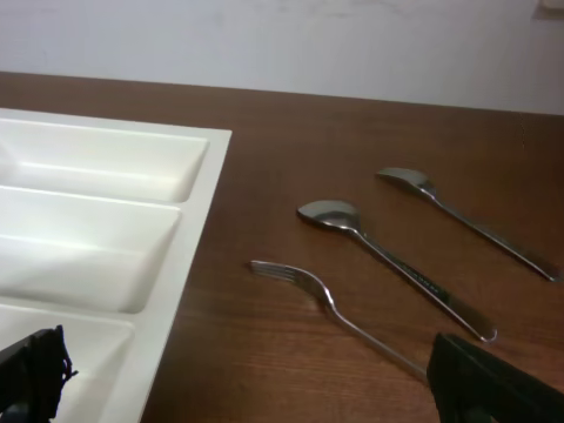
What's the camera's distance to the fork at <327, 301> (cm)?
29.4 cm.
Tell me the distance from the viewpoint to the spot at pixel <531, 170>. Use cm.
47.5 cm.
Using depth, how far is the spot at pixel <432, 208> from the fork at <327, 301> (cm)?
17.4 cm.
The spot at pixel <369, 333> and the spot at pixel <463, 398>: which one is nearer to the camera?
The spot at pixel <463, 398>.
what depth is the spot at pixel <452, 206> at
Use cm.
40.6 cm.
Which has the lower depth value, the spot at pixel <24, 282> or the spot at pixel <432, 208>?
The spot at pixel <24, 282>.
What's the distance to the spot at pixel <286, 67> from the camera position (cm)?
57.0 cm.
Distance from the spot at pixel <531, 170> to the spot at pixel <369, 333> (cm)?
33.1 cm.
